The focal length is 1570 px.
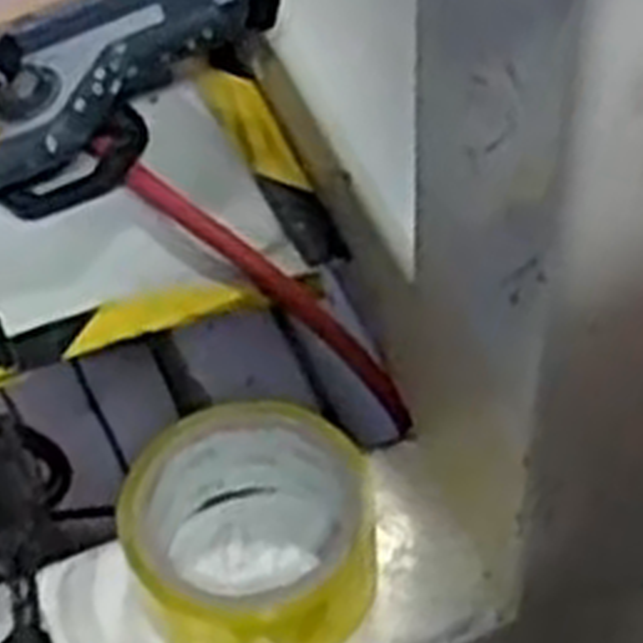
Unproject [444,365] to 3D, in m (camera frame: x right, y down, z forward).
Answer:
(0.049, 0.017, 0.626)

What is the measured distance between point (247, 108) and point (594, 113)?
12.75 inches

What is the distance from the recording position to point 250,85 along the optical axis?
0.70 meters

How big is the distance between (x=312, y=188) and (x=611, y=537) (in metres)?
0.19

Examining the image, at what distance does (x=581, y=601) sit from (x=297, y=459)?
12.8cm

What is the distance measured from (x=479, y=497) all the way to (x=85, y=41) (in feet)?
0.79

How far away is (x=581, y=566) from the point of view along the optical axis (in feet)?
1.98

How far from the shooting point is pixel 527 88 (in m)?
0.41

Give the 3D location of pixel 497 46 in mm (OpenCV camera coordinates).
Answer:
(47, -73, 422)

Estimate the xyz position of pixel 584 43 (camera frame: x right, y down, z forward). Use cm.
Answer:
(6.2, -6.6, 37.6)

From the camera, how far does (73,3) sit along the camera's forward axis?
657 mm

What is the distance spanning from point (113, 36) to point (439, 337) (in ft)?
0.58

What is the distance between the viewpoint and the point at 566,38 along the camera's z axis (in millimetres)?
381

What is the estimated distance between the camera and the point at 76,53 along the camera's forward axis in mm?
635

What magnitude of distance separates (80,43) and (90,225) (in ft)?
0.26

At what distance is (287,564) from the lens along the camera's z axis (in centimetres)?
62.3

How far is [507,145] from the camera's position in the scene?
1.449ft

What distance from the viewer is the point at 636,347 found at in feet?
1.57
